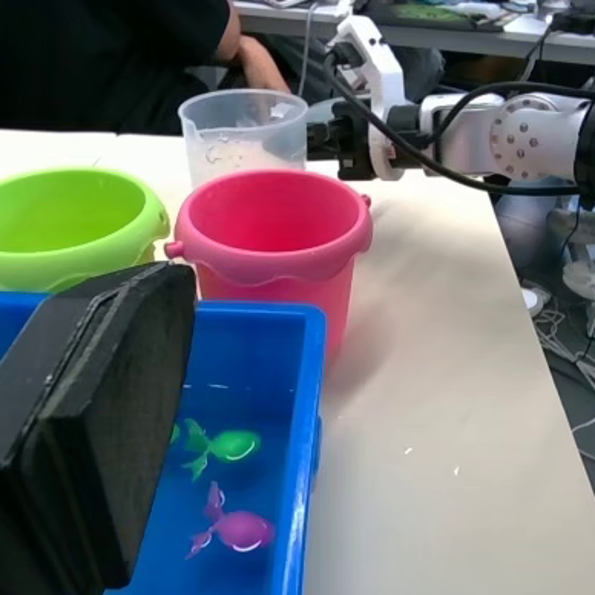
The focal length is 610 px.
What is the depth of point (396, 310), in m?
0.438
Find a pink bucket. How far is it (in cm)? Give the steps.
Location: (264, 235)
Edge pixels: (187, 198), (351, 278)
Apparent span = sqrt((351 - 187)**2 + (278 - 198)**2) = 182 px
Real span ~ 11.0 cm
Distance = focal length * real span / apparent span = 610 * 11.0 / 182 = 36.9 cm
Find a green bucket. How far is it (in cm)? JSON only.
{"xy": [46, 230], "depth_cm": 39.5}
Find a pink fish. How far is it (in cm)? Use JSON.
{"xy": [244, 531], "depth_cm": 26.6}
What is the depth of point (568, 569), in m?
0.288
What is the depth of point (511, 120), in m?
0.407
